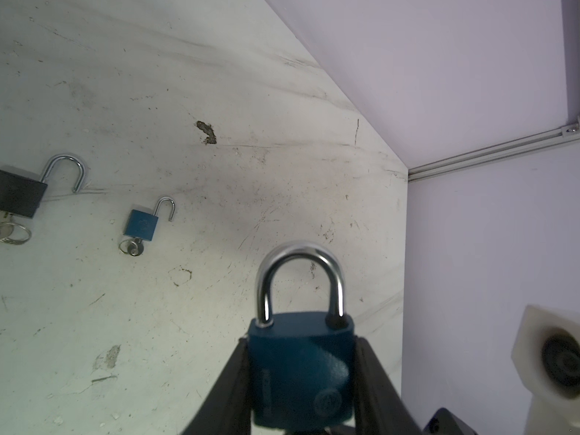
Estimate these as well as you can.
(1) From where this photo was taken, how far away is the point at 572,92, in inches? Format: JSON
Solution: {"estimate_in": 18.1}
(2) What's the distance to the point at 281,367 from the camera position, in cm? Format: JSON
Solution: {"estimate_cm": 8.3}
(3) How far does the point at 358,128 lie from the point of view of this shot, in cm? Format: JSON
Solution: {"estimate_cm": 58.1}
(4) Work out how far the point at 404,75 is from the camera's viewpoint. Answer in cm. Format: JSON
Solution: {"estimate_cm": 51.1}
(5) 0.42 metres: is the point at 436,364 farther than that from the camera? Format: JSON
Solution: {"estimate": true}
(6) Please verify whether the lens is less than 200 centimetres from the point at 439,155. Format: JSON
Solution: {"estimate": true}
